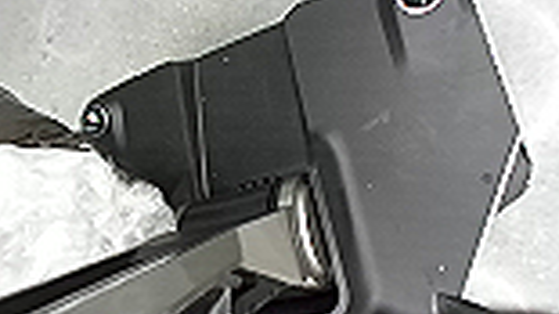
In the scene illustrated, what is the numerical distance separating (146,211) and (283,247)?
0.448 ft

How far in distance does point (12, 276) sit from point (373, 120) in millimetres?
375

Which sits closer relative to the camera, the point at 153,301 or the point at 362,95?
the point at 153,301

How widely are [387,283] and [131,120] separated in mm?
465

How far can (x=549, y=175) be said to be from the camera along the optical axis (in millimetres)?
557

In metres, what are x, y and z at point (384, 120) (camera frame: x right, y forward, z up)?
(0.125, 0.387, 0.043)

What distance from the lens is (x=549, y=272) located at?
56.2cm

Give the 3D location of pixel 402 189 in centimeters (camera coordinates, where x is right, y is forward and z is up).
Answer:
(14.1, 37.0, -3.7)

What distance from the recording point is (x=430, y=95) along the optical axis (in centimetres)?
37.0

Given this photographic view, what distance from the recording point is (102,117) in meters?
0.565

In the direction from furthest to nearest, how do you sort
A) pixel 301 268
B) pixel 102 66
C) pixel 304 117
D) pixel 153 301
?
1. pixel 102 66
2. pixel 304 117
3. pixel 301 268
4. pixel 153 301

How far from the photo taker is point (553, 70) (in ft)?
1.799

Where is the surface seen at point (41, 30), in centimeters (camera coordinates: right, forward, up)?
(-71.8, 99.9, 38.3)

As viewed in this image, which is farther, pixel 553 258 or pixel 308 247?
pixel 553 258

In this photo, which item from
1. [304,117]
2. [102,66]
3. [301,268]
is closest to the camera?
[301,268]

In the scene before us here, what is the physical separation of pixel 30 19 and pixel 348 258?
118.4cm

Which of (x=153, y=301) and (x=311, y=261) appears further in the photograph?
(x=311, y=261)

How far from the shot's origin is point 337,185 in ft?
1.287

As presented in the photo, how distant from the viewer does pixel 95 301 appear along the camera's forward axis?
0.539 feet

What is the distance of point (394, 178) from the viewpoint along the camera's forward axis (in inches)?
14.73

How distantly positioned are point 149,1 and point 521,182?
2.959 feet

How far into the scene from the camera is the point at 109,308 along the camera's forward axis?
169 millimetres

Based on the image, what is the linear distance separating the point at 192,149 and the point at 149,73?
0.156 meters
